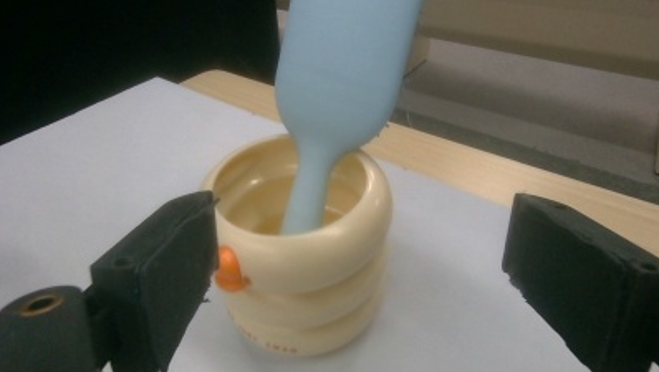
Query: Estimate the distance that separates the orange knob near [229, 270] and the holder near [308, 267].
Result: about 3.5 cm
Query: depth from camera for the holder near [308, 267]
Result: about 16.0 cm
Query: How far is pixel [14, 230] from me, looking through this camera?
Result: about 30.3 cm
Query: What's the depth to pixel [255, 27]?
Result: about 135.7 cm
